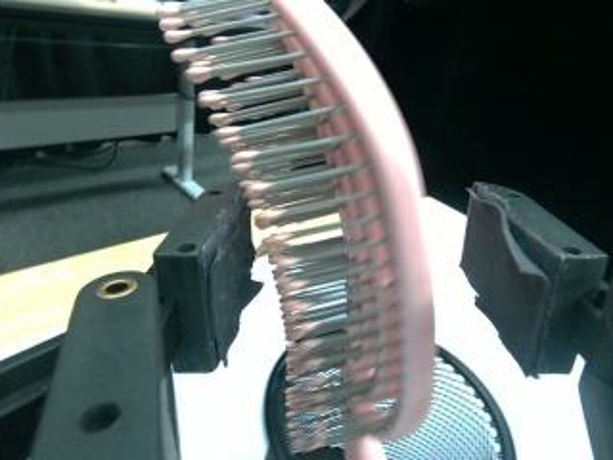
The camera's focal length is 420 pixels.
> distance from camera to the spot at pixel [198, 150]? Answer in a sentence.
Relative to the camera, the spot at pixel [198, 150] sits at a depth of 86.7 inches.
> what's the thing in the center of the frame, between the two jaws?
It's a pink hairbrush with grey bristles that have pink tips.
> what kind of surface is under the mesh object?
It's a plain white surface, like a tabletop.
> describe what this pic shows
A pink hairbrush stands upright between the open dark jaws of a gripper, with a round black-rimmed metal mesh object below it on a white surface.
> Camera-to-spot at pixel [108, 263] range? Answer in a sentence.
Looking through the camera, the spot at pixel [108, 263] is about 14.4 inches away.
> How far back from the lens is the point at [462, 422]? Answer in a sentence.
Seen from the camera, the point at [462, 422] lies at a depth of 6.3 inches.
